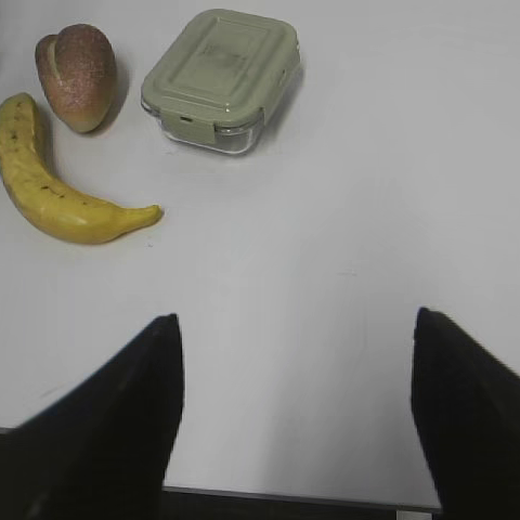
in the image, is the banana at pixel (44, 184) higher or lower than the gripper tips higher
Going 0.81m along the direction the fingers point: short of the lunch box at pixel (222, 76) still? nope
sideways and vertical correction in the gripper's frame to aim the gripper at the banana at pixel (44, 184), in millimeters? 179mm left, 52mm down
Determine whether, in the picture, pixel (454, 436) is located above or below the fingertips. below
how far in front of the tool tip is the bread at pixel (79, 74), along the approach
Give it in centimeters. 36.4cm
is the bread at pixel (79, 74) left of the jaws yep
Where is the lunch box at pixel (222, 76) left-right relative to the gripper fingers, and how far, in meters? 0.054m left
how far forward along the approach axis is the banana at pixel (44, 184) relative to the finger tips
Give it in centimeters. 27.8cm
